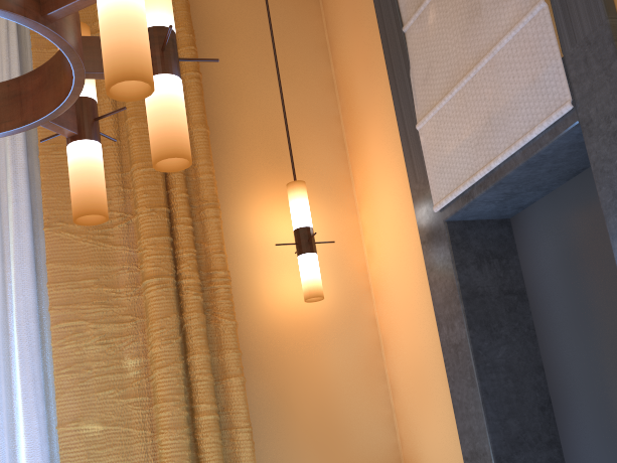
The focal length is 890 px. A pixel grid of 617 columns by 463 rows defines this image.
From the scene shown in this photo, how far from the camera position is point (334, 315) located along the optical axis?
4027mm

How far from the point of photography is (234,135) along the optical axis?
164 inches

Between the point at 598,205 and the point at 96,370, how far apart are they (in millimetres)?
1954

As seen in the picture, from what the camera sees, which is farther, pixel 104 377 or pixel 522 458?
pixel 104 377

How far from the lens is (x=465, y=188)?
127 inches

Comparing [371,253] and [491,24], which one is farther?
[371,253]

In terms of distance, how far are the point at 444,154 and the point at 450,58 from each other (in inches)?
13.8

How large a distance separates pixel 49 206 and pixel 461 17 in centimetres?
177

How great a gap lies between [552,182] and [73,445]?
2.01 meters

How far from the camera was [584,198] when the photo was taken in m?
3.10

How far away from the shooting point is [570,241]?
3.18 m

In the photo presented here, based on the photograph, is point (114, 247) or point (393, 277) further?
point (393, 277)

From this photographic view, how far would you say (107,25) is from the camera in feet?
5.20

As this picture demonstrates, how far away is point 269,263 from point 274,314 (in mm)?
238

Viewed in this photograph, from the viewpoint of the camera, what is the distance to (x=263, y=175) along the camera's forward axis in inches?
163

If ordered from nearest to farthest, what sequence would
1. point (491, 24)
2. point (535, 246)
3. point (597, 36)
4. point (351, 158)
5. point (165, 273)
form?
point (597, 36) → point (491, 24) → point (535, 246) → point (165, 273) → point (351, 158)

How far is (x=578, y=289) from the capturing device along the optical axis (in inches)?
124

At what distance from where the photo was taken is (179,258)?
367cm

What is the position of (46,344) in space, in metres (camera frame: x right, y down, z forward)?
(-1.04, 0.45, 3.51)

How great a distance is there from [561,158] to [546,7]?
0.49 meters

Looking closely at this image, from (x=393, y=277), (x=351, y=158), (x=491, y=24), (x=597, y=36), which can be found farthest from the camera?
(x=351, y=158)

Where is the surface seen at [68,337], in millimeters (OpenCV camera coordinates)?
(-937, 415, 3449)

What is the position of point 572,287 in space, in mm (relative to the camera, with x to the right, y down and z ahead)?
(929, 198, 3175)
